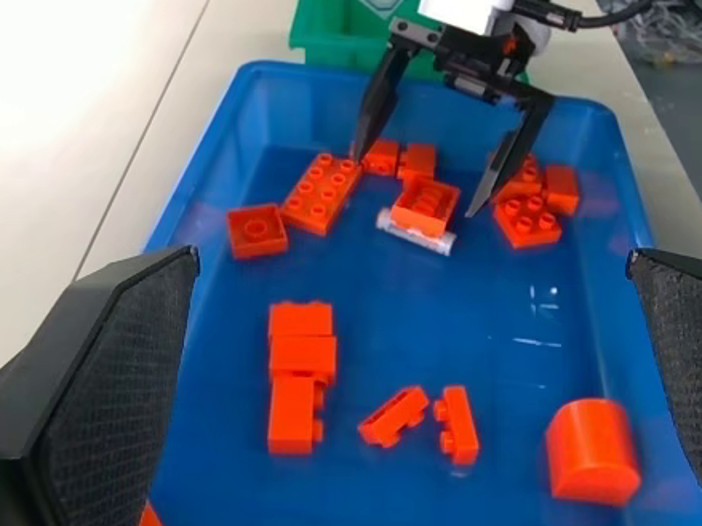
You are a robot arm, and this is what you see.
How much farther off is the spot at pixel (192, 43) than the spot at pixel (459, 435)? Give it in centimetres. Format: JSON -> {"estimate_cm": 25.3}
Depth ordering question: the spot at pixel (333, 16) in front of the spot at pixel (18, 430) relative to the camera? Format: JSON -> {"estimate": false}
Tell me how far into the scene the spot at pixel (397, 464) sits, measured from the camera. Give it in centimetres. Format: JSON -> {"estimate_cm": 26.5}
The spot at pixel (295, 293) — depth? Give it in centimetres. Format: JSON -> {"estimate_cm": 32.4}
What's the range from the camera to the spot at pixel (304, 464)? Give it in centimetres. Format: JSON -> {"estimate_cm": 26.4}
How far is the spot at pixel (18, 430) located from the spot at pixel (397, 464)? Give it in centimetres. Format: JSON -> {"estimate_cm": 22.3}
